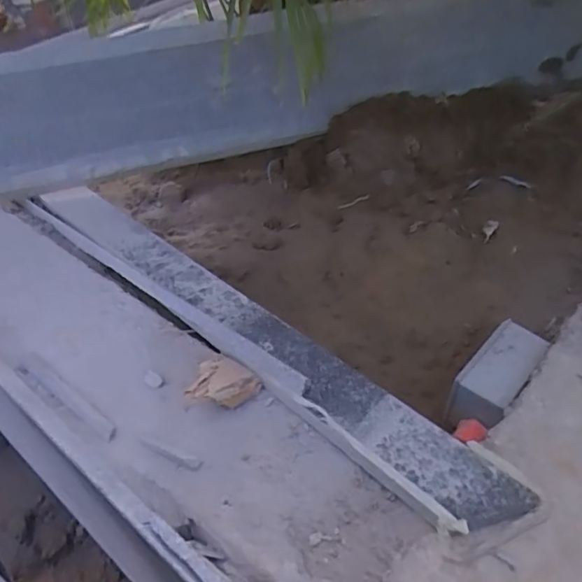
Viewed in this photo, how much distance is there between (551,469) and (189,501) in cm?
30.7

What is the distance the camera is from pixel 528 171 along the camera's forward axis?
890 millimetres

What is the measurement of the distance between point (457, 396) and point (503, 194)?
42.5cm

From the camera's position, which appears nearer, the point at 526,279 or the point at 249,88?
the point at 526,279

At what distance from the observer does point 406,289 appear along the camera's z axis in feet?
2.388

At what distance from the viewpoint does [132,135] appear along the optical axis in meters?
0.871

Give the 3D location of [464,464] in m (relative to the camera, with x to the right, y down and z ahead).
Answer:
(0.141, 0.141, 0.443)

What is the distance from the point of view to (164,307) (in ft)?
2.103

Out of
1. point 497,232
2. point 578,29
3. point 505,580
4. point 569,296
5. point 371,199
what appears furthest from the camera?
point 578,29

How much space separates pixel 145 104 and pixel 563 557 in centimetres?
76.8

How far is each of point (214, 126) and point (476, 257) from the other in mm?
456

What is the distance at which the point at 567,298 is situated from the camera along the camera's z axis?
26.50 inches

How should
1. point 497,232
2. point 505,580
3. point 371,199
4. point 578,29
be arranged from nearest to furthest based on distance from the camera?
point 505,580 < point 497,232 < point 371,199 < point 578,29

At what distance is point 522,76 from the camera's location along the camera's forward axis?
1.016m

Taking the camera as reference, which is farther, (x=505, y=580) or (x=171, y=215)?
(x=171, y=215)

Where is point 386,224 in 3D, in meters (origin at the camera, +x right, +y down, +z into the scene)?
(0.151, -0.106, 0.862)

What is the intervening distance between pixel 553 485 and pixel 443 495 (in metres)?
0.099

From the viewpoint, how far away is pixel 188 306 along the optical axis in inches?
24.43

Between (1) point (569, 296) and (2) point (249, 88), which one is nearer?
(1) point (569, 296)

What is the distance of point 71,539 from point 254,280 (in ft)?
3.585

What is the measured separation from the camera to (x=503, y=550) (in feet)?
1.330

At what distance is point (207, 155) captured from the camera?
90.5 cm

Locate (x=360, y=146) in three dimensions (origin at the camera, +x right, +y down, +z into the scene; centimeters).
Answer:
(11.0, -22.9, 86.1)
